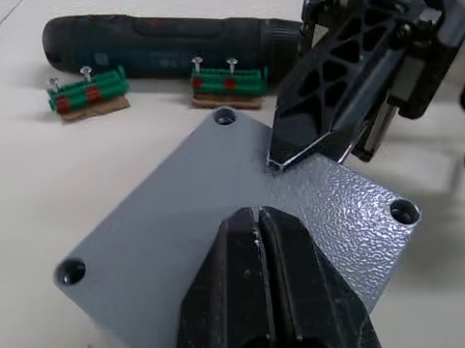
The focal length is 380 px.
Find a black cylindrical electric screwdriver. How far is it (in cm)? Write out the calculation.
Pixel: (154, 47)
Endpoints: (169, 77), (171, 19)
Apparent span = sqrt((171 - 169)**2 + (77 - 19)**2) = 58 px
Real span ~ 3.6 cm
Distance = focal length * real span / apparent span = 380 * 3.6 / 58 = 23.6 cm
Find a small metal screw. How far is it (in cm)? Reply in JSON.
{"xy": [85, 70], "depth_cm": 23.6}
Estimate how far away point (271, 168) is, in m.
0.118
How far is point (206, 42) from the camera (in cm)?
23.4
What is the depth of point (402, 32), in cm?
13.3
